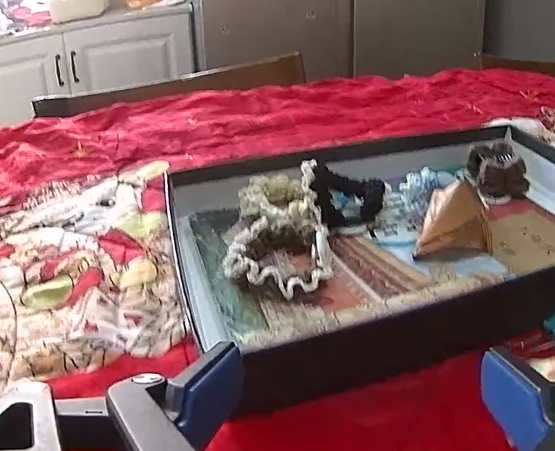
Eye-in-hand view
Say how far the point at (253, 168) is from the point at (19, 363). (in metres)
0.228 m
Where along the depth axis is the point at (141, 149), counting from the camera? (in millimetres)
552 mm
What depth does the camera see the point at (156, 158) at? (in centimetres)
53.8 cm
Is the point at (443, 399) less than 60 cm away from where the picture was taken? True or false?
True
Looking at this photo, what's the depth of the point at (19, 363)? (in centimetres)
28.1 cm
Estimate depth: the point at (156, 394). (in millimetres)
105 mm
